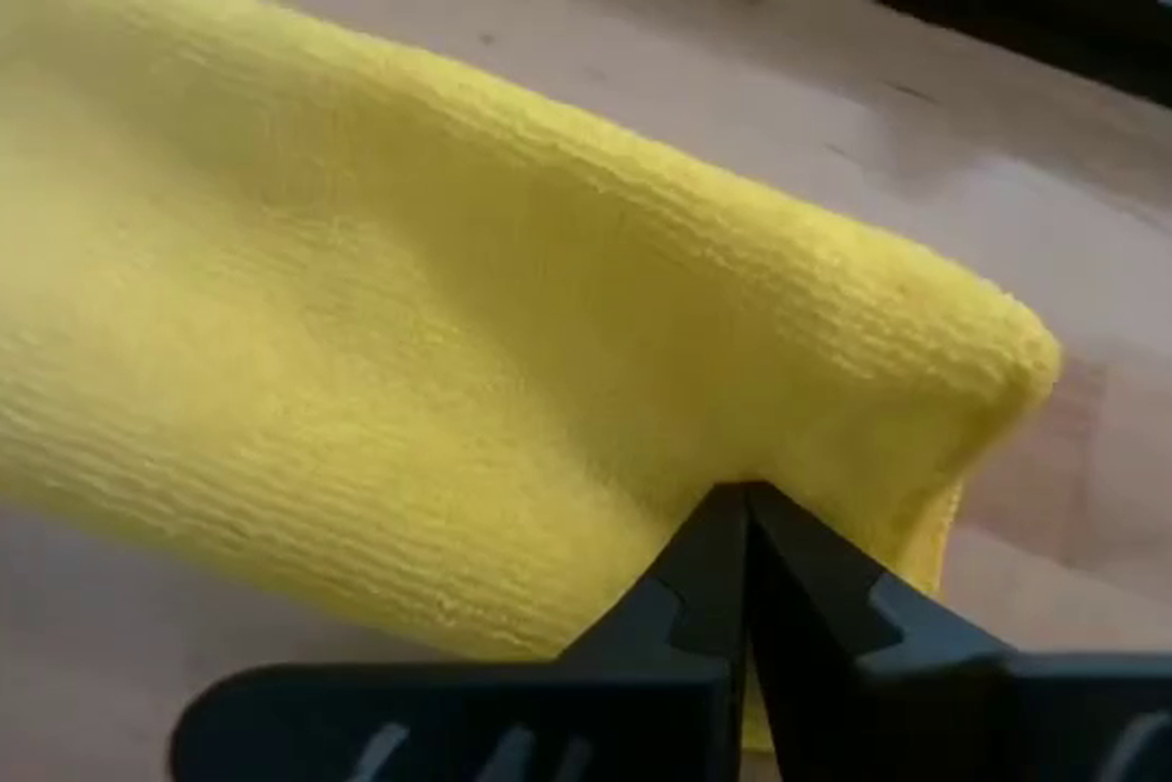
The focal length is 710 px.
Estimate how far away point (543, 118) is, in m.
0.11
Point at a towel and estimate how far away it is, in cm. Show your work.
Location: (402, 329)
Edges: (371, 622), (545, 101)
Size in pixels = sqrt((545 - 371)^2 + (622 - 101)^2) = 549 px
Actual size ≈ 8.2 cm
Distance from the camera = focal length * actual size / size in pixels = 710 * 8.2 / 549 = 10.6 cm
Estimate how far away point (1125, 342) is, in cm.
13.0
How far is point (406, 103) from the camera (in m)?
0.11
